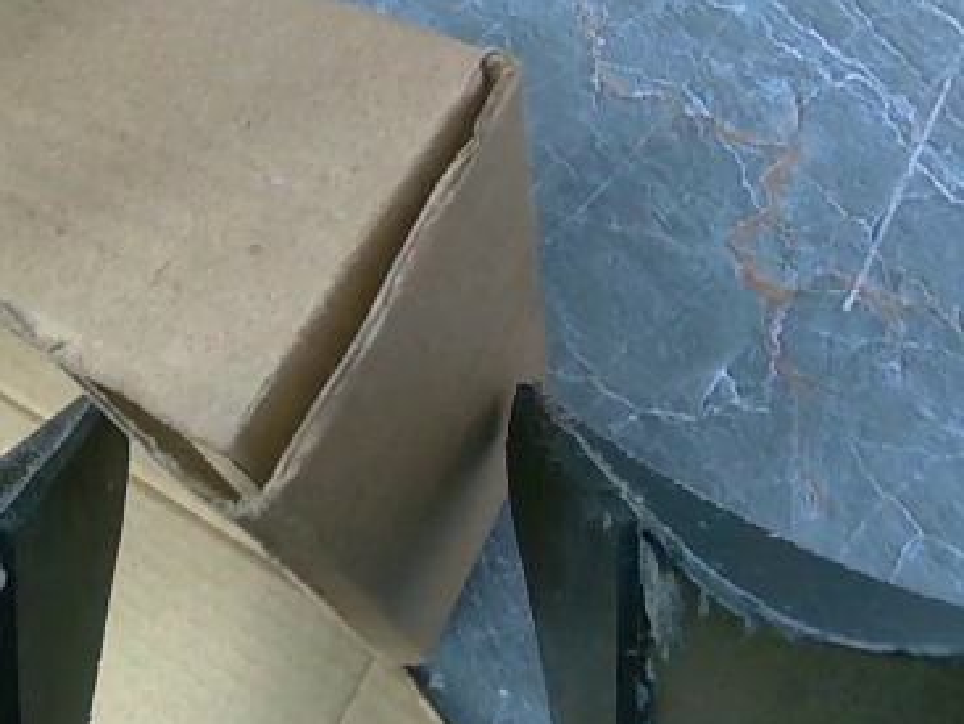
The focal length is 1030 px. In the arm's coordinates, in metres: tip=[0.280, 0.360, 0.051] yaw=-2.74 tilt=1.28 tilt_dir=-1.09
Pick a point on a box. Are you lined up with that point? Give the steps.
Box: pixel (238, 190)
Spot straight below the gripper: (314, 417)
Error right in the picture ≈ 0.007 m (measured parallel to the ground, though from here the point appears left of the landing spot)
Error up in the picture ≈ 0.009 m
Picture right, in the arm's axes = (cos(yaw), sin(yaw)) = (cos(-2.74), sin(-2.74)) = (-0.920, -0.391)
Picture up, in the arm's axes = (-sin(yaw), cos(yaw)) = (0.391, -0.920)
Move = error right · picture right + error up · picture up = 0.007 · (-0.920, -0.391) + 0.009 · (0.391, -0.920) = (-0.003, -0.011) m
Target = tip + move = (0.280, 0.360) + (-0.003, -0.011) = (0.277, 0.349) m
Distance to move = √((-0.003)² + (-0.011)²) = 0.011 m
Lined up (within 0.02 m)? 0.011 < 0.02, so yes
